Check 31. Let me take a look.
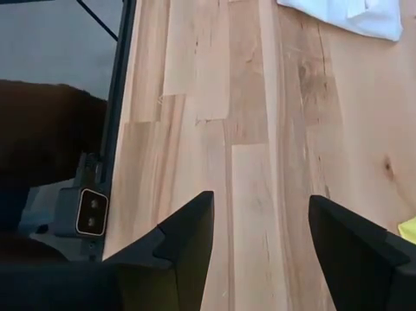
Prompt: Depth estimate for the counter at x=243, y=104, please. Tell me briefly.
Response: Somewhere near 13.6 inches.

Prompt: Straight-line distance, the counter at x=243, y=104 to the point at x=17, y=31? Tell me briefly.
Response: I'd say 62.4 inches.

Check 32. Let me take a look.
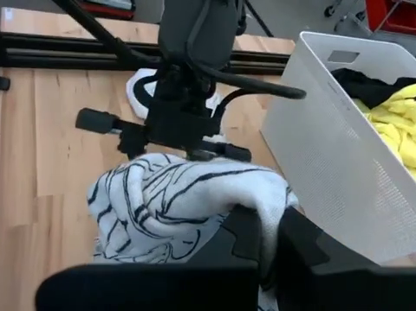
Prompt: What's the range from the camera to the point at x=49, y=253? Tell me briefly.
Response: About 14.4 inches from the camera.

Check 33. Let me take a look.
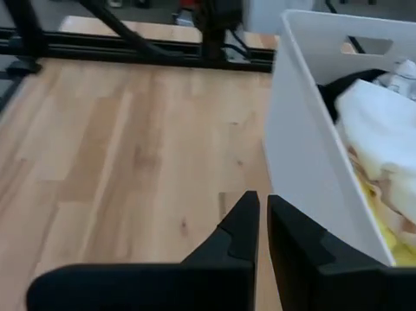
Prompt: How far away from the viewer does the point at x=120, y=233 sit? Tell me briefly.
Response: Maybe 15.1 inches.

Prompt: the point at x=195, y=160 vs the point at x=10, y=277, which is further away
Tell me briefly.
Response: Probably the point at x=195, y=160.

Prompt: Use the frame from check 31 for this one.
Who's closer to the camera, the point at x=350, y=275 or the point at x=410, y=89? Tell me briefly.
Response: The point at x=350, y=275 is closer to the camera.

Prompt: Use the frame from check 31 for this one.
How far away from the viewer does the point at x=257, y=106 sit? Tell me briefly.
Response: The camera is 13.4 inches from the point at x=257, y=106.

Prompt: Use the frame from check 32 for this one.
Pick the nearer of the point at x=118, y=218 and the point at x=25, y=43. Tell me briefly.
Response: The point at x=118, y=218 is closer to the camera.

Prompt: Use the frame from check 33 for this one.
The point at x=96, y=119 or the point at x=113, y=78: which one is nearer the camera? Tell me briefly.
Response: The point at x=96, y=119 is in front.

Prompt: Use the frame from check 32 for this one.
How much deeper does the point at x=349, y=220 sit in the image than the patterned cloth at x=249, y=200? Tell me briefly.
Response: Around 12.2 inches deeper.

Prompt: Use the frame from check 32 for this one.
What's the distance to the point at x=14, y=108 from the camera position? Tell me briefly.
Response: The camera is 18.9 inches from the point at x=14, y=108.

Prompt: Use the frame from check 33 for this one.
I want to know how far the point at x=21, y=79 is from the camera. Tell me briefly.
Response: The depth is 22.5 inches.

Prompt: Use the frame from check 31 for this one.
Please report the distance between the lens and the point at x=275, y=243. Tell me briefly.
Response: About 11.1 inches.

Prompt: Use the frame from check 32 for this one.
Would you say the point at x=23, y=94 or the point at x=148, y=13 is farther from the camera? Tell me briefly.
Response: Probably the point at x=148, y=13.

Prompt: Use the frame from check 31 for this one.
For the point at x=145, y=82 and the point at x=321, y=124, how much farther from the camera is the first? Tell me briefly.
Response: Close to 2.5 inches.

